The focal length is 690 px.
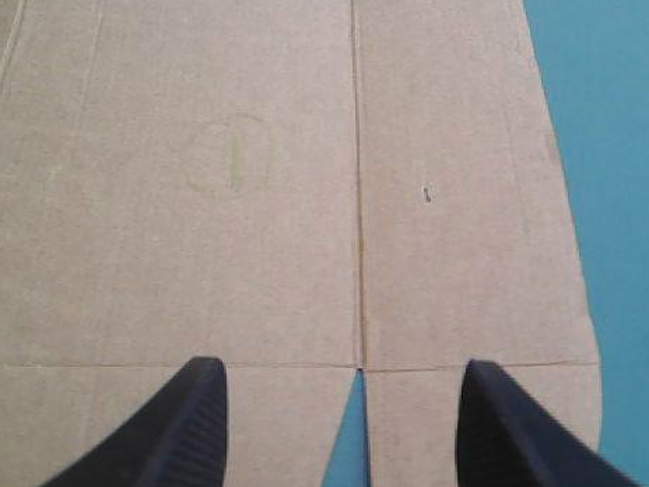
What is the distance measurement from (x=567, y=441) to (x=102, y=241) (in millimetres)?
260

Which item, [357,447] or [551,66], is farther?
[551,66]

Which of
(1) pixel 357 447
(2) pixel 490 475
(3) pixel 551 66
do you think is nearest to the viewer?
(2) pixel 490 475

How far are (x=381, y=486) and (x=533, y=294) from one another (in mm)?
110

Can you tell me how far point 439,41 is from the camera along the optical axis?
0.39m

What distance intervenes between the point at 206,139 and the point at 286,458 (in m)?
0.16

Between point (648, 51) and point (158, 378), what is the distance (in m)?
0.32

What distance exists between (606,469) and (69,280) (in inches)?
10.32

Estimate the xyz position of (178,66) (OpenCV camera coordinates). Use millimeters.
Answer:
(-78, -95, 371)

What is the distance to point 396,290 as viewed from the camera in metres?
0.31

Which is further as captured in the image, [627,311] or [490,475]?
[627,311]

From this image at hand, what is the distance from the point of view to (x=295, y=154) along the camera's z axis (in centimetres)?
34.6

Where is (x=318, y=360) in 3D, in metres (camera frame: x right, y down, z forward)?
(-0.003, 0.049, 0.294)

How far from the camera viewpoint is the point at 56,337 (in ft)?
0.95

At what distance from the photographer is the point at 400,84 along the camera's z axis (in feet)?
1.22

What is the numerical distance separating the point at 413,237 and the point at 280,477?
12.4 cm

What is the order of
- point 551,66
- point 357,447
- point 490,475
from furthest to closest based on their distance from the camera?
point 551,66 → point 357,447 → point 490,475

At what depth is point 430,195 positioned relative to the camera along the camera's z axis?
33.8 cm

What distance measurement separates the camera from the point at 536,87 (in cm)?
37.5

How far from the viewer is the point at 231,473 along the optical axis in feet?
0.89

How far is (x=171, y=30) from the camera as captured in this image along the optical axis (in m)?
0.38

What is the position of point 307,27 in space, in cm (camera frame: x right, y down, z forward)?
(-1.0, -12.3, 39.1)

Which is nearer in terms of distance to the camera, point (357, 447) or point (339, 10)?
point (357, 447)
